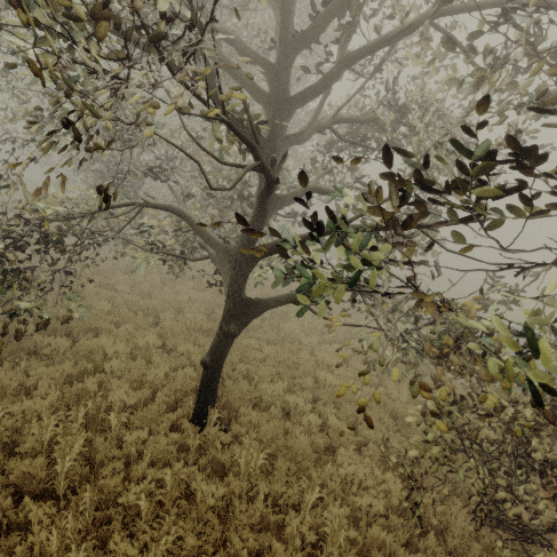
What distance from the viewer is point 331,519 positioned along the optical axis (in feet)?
18.1

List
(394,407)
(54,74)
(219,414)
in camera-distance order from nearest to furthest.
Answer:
1. (54,74)
2. (219,414)
3. (394,407)

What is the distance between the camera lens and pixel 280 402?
848 cm

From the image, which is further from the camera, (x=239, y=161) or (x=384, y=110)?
(x=239, y=161)

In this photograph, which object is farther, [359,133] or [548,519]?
[359,133]

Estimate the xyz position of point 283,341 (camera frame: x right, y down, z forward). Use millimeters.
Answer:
(113, 2080, 12271)

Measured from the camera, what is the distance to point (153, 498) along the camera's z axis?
4909 mm

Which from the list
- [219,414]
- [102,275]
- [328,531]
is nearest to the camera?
[328,531]

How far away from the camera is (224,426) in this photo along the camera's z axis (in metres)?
7.39

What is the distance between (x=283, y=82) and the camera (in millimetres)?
6154

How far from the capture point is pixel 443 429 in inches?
118

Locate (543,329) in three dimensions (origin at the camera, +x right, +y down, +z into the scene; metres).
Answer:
(2.52, 0.49, 3.68)

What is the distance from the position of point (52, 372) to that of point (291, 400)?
5.18m

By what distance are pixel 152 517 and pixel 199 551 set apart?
93cm

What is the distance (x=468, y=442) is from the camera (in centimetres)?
634

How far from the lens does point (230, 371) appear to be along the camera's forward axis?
935 cm

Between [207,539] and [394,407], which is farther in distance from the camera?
[394,407]

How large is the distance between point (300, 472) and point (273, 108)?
6.37 meters

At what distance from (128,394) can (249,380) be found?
331 centimetres

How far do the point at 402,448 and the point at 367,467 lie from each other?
1044 mm

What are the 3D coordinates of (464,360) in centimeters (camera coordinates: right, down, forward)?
(294, 130, 605)

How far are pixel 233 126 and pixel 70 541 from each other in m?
5.02
